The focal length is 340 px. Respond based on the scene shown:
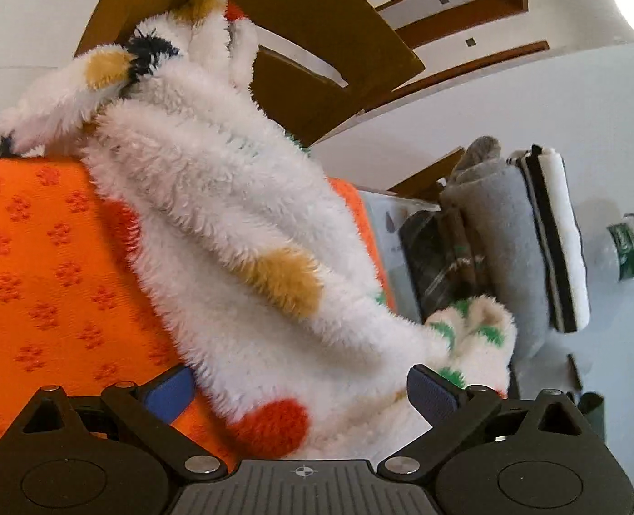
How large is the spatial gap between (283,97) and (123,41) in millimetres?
282

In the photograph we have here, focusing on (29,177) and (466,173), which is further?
(466,173)

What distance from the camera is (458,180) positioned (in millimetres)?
428

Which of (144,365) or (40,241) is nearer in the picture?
(40,241)

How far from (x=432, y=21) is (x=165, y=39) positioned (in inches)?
144.24

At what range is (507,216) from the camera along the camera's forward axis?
379 millimetres

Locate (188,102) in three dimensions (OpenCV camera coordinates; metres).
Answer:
(-0.054, -0.068, 0.128)

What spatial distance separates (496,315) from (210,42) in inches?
13.22

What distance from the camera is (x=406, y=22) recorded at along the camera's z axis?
280.0 centimetres

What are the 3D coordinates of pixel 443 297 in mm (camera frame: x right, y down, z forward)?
(174, 52, 441)

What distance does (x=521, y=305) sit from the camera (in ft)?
1.293

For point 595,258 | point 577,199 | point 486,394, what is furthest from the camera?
point 577,199

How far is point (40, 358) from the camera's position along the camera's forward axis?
9.2 centimetres

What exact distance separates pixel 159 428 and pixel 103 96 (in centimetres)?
13.7

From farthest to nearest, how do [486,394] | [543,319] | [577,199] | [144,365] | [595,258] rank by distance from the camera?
[577,199] > [595,258] > [543,319] > [144,365] > [486,394]

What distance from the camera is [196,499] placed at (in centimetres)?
4.5

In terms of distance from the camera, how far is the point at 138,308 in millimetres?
135

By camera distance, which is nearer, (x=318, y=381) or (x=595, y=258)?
(x=318, y=381)

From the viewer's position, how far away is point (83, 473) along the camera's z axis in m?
0.044

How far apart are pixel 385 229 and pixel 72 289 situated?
1.223 feet

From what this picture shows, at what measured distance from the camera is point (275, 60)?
0.332 m

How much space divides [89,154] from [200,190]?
61mm

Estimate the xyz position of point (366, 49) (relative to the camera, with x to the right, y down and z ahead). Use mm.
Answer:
(64, -263, 367)
